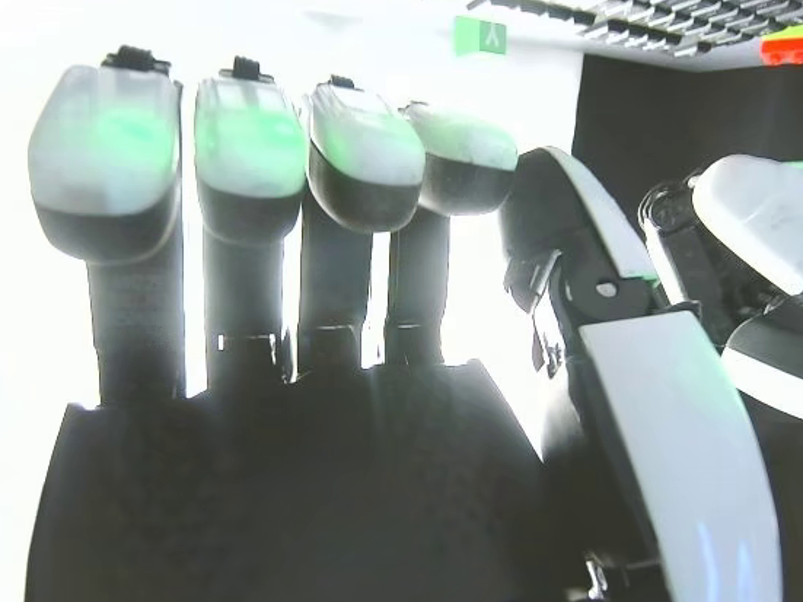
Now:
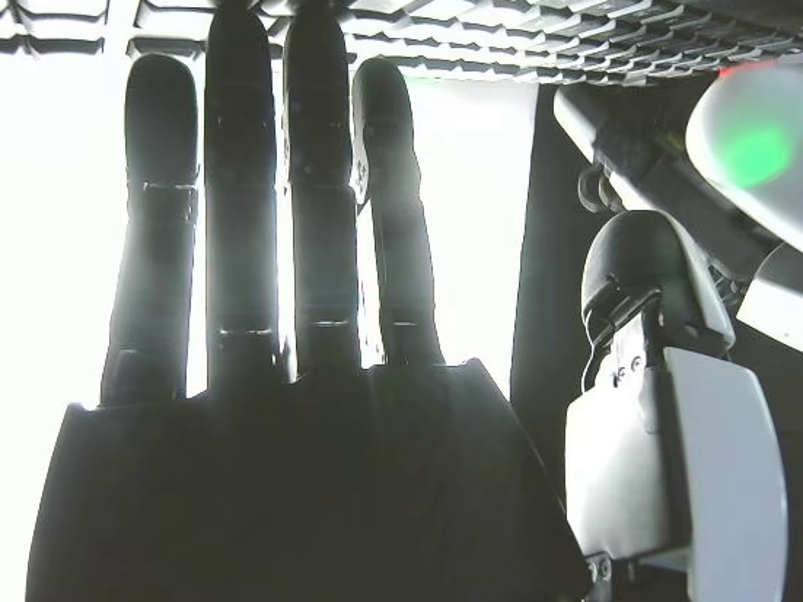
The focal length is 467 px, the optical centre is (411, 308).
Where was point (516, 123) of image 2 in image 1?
[559, 109]
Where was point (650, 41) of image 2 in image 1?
out of view
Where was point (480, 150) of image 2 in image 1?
[526, 133]
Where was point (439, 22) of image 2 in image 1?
out of view
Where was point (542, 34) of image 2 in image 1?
out of view
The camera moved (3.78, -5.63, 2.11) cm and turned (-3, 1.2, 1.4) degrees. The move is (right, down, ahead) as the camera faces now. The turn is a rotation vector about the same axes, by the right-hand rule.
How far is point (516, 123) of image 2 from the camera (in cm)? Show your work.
Same point in image 1: (559, 109)
Lens distortion: small
Without the rotation = (559, 109) rotated by (3, -1.2, -1.4) degrees = (546, 77)
Shift in y = 77 − 123 = -46 px
Pixels from centre = 77 − 308 = -231 px
Depth = (focal length × move down − pixels from centre × move ahead) ÷ shift = (467 × (-5.63) − (-231) × 2.11) ÷ (-46) = (-2629.21 − (-487.41)) ÷ (-46) = -2141.8 ÷ (-46) = 46.6 cm
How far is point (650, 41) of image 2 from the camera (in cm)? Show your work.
Same point in image 1: out of view, so can't triangulate
Depth by eye ≈ 17.8 cm
